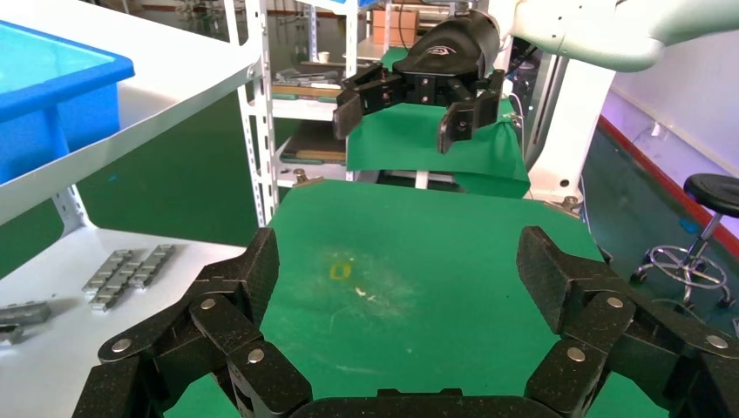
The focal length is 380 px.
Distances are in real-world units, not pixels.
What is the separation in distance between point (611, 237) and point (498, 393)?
78.85 inches

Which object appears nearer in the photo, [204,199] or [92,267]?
[92,267]

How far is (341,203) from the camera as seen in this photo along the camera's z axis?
0.705 meters

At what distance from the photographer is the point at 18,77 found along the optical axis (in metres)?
0.337

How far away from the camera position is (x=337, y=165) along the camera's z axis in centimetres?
171.5

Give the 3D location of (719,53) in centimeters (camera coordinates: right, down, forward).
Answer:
(205.1, -94.3, 221.7)

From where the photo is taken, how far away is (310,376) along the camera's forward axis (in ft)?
1.373

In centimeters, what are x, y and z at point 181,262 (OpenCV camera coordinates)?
(-34.1, 8.9, 68.2)

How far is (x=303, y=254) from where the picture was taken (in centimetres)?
58.3

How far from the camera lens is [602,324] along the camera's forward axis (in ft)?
0.312

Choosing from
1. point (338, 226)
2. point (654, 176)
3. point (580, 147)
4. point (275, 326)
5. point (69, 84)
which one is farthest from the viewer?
point (654, 176)

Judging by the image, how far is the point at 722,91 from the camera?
7.120ft

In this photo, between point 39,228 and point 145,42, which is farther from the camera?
point 39,228

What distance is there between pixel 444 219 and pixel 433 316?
22.9 centimetres

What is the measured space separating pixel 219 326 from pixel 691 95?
3.164m

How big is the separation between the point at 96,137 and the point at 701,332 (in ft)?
1.233

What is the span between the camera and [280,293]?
51.5cm

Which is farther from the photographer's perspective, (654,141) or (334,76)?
(654,141)

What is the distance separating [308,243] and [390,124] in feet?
2.389

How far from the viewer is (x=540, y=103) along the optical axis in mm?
1619

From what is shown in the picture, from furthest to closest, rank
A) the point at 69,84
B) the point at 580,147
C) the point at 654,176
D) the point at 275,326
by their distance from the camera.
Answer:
the point at 654,176
the point at 580,147
the point at 275,326
the point at 69,84

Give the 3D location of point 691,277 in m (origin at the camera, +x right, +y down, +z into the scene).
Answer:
(1.500, 0.299, 1.755)
